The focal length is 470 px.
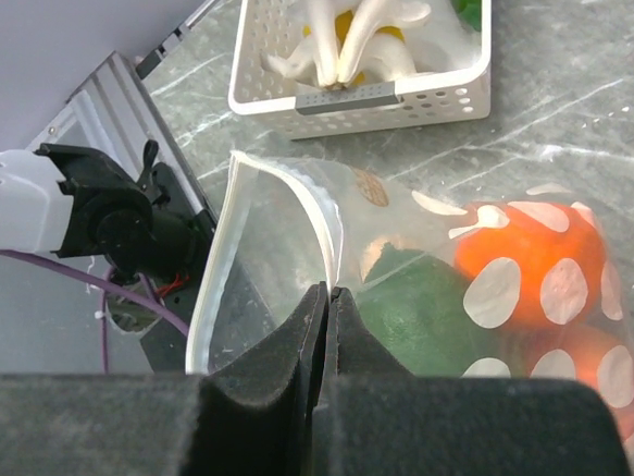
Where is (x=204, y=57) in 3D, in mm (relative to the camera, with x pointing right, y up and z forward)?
(-127, 206, 545)

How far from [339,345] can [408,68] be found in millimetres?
307

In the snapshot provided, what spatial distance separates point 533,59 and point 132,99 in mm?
450

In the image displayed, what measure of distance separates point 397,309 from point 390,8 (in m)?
0.26

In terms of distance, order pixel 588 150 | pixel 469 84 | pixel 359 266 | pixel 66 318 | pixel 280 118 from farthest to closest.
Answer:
1. pixel 66 318
2. pixel 280 118
3. pixel 588 150
4. pixel 469 84
5. pixel 359 266

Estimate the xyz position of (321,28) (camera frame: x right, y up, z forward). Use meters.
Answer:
(0.004, 0.150, 0.338)

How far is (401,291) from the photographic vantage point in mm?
171

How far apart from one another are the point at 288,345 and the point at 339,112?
309mm

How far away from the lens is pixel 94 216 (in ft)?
1.18

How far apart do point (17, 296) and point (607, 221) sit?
62.6cm

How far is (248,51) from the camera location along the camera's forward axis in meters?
0.41

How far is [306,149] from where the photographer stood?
45.2 cm

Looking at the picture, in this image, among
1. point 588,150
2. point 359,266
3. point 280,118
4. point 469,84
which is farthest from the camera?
point 280,118

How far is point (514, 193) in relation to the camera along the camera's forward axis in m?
0.35

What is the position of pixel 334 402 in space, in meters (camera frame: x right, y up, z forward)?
(0.001, -0.011, 0.032)

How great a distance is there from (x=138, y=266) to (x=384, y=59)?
10.50 inches

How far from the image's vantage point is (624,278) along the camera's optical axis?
0.31 m

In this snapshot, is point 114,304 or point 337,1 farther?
point 114,304

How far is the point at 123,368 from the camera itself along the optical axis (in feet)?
1.58

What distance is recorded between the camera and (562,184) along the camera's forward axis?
0.34 m

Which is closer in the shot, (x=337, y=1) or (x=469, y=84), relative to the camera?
(x=469, y=84)

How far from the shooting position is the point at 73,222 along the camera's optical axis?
35.0cm

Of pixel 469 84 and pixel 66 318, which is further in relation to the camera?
pixel 66 318
